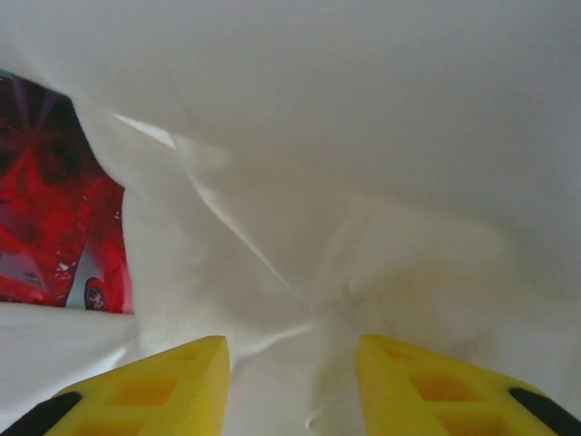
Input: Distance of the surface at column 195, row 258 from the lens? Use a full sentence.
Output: The picture puts the surface at column 195, row 258 at a depth of 5.0 inches.
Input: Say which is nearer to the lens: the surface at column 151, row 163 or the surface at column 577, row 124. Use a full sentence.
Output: Between the surface at column 151, row 163 and the surface at column 577, row 124, the one that comes first in depth is the surface at column 577, row 124.
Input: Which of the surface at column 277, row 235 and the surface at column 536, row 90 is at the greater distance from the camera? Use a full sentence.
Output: Looking at the surface at column 277, row 235 and the surface at column 536, row 90, the one further back is the surface at column 277, row 235.
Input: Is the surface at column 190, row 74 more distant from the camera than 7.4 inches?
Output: no
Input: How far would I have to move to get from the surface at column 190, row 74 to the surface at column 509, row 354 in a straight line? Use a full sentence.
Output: The vector from the surface at column 190, row 74 to the surface at column 509, row 354 has a length of 5.3 inches.
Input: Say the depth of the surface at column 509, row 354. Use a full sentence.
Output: Along the camera's viewing axis, the surface at column 509, row 354 is 4.5 inches out.
